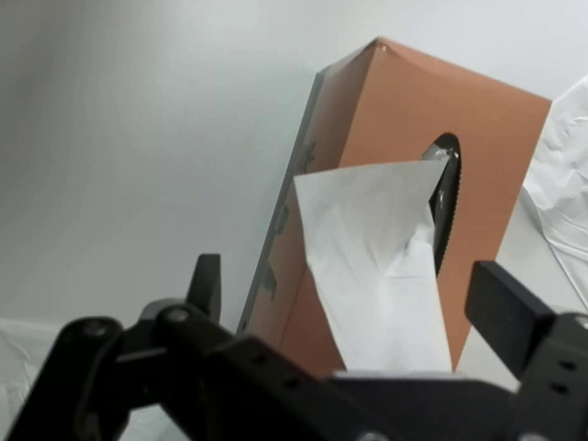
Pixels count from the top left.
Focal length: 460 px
### Tell which is farther away: the surface at (365,87) or the surface at (207,20).
(A) the surface at (207,20)
(B) the surface at (365,87)
A

### Tell which is farther away: the surface at (576,210) or the surface at (409,179).
(A) the surface at (576,210)
(B) the surface at (409,179)
A

### Tell which is farther away: the surface at (245,46) or the surface at (401,326).
(A) the surface at (245,46)
(B) the surface at (401,326)
A

### What is the Euclidean distance between the surface at (123,360) and the surface at (365,87)?
(A) 0.20 metres
(B) 1.06 metres
(C) 0.35 metres
(D) 0.61 metres
A

